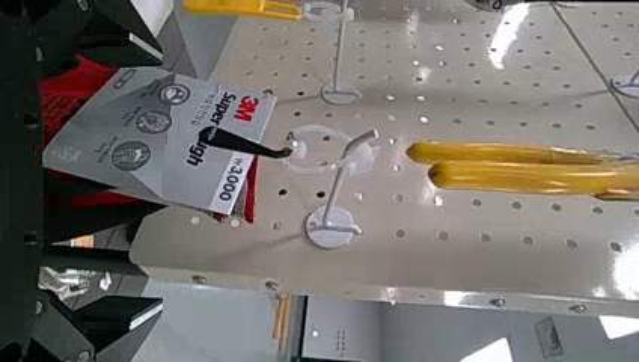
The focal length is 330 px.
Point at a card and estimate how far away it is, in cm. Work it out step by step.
Position in the image: (169, 139)
Edge pixels: (72, 116), (250, 156)
Size in the image = sqrt((250 - 72)^2 + (156 - 116)^2) = 182 px
True size: about 8.4 cm
Depth = focal length * true size / size in the image = 330 * 8.4 / 182 = 15.2 cm
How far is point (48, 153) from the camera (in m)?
0.14
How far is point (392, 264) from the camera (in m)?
0.21
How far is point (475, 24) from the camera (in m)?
0.39
